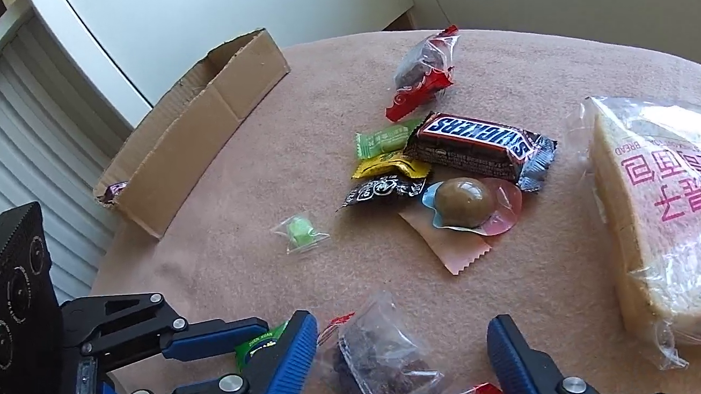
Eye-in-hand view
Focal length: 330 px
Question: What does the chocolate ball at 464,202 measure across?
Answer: 1.1 in

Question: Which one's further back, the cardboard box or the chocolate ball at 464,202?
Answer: The cardboard box

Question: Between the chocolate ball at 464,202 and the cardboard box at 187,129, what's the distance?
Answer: 10.4 in

